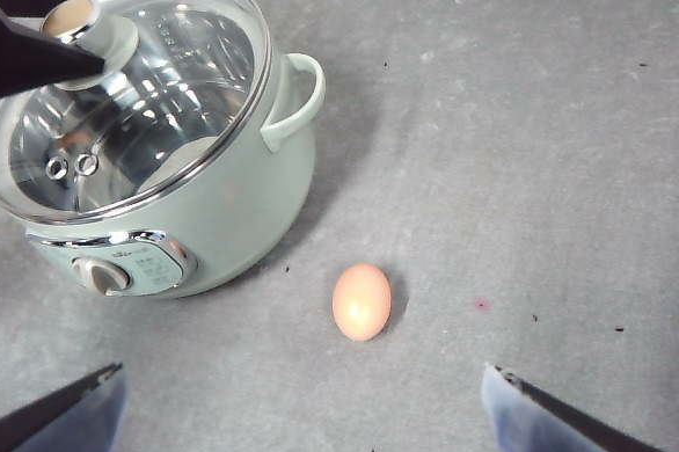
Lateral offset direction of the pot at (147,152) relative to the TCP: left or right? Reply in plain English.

I'm going with left.

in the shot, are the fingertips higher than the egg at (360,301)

No.

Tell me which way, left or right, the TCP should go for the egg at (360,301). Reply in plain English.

My answer: right.

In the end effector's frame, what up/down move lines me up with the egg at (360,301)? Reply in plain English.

Move 7.8 cm down.

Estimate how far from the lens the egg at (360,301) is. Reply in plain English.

It's 36.9 cm away.

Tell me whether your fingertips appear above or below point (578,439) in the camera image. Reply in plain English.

The fingertips appear above point (578,439) in the camera image.

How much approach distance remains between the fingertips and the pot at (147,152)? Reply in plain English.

About 37.5 cm along the axis.

